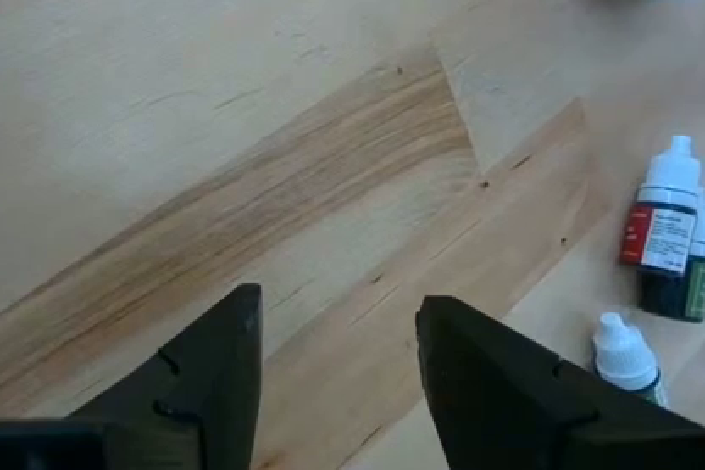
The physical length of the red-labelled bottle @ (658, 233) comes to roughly 48 mm.
